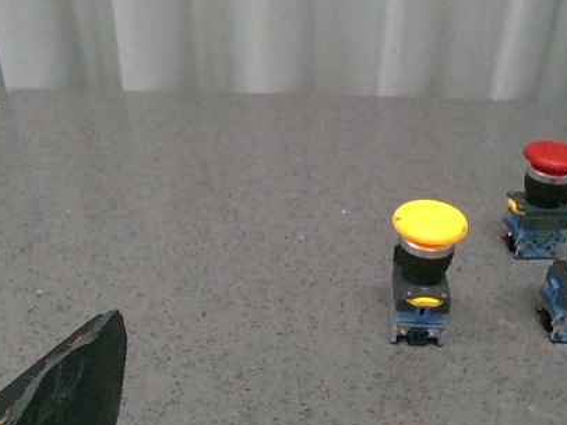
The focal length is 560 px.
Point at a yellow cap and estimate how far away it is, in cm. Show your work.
Position in the image: (428, 222)
Endpoints: (393, 224), (467, 224)
Size in the image = 467 - 393 = 74 px
Physical size ≈ 3.8 cm
Distance from the camera = focal length × physical size / size in the image = 560 × 3.8 / 74 = 28.8 cm
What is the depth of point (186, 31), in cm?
68.3
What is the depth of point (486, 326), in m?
0.33
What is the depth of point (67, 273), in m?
0.37
